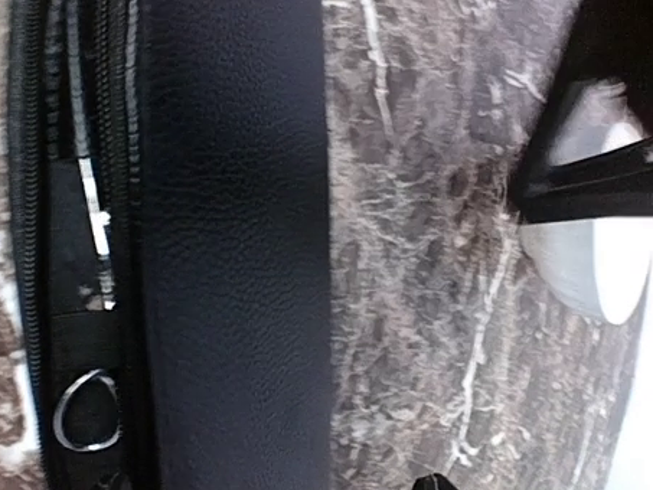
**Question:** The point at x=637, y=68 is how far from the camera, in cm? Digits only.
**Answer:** 9.7

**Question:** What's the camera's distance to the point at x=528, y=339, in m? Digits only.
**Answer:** 0.316

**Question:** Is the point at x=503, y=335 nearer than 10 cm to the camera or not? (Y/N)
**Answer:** N.

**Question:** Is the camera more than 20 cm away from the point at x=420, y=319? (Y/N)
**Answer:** Y.

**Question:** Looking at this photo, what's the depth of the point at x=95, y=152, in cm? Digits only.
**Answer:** 13.2

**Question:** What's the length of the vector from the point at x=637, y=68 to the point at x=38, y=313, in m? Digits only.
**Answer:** 0.175

